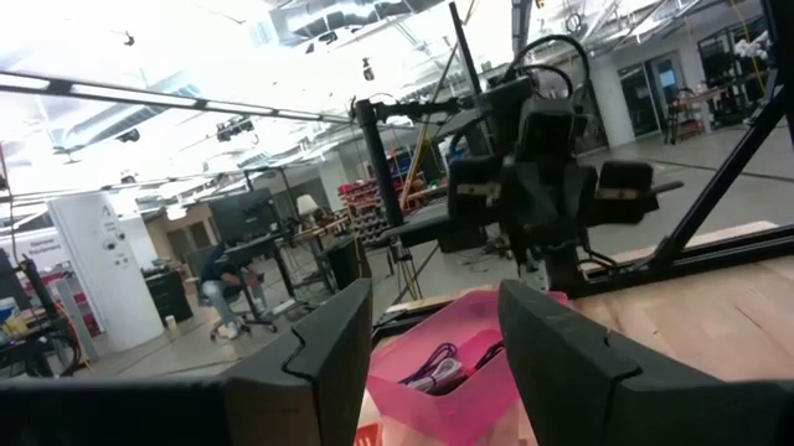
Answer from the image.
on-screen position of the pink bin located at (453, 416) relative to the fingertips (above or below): below
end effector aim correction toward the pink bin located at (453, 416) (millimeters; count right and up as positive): (+44, -279)
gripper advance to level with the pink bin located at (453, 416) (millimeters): 232
